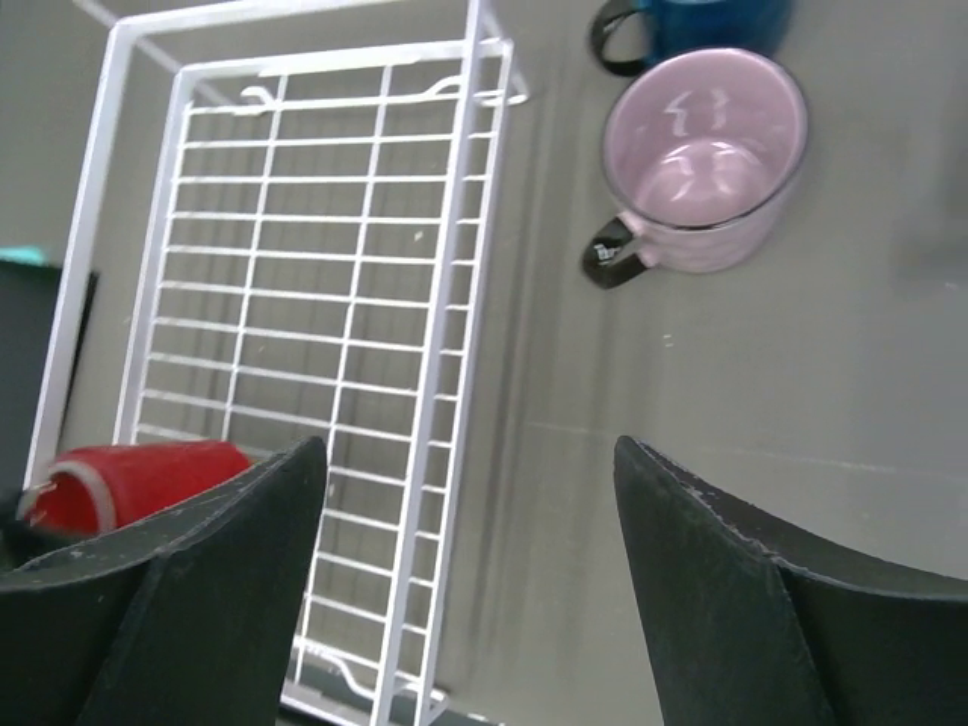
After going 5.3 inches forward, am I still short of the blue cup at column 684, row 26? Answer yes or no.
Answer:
Yes.
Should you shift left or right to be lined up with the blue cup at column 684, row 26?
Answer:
right
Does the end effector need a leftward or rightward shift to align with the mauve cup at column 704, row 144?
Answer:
right
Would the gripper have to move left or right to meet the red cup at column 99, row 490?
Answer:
left
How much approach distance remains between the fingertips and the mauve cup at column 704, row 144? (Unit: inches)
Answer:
9.5
